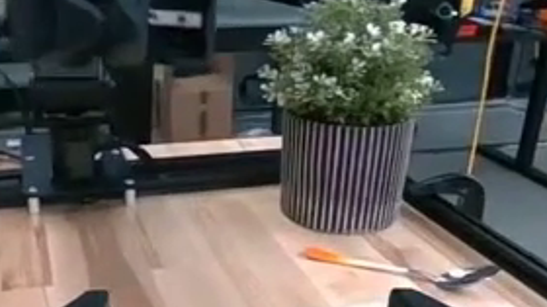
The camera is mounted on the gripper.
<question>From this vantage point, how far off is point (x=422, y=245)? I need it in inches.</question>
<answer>about 27.2 in</answer>
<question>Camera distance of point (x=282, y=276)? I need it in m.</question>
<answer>about 0.604 m</answer>
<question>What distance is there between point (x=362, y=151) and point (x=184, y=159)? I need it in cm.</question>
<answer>about 28.4 cm</answer>
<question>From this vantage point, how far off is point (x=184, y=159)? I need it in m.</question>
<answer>about 0.863 m</answer>
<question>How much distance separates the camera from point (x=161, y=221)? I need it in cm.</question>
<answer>about 70.8 cm</answer>
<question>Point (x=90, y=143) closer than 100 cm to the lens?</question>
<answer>yes</answer>
